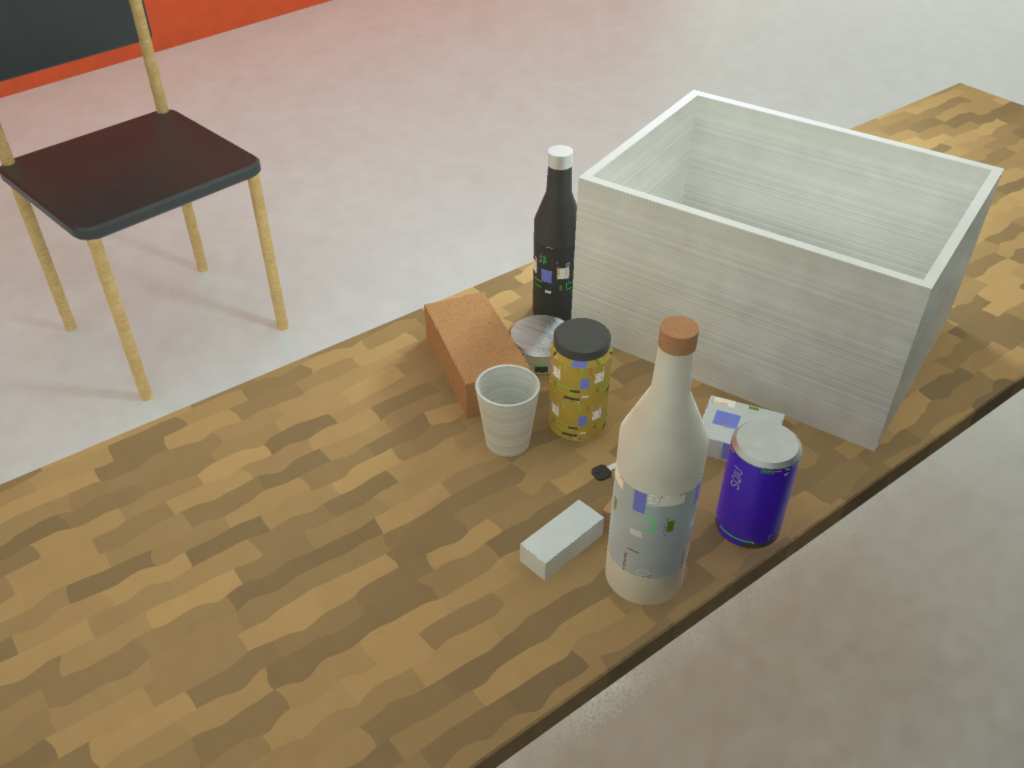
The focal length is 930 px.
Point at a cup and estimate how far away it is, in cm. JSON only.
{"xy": [510, 419], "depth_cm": 99.4}
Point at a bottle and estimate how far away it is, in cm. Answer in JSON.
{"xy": [658, 475], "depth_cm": 77.6}
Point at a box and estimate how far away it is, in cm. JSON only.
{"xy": [469, 343], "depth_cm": 111.2}
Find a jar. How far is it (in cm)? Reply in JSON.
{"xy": [579, 379], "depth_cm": 99.3}
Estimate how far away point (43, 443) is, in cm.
205.5
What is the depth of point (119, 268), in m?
2.587
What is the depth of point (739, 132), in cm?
124.9
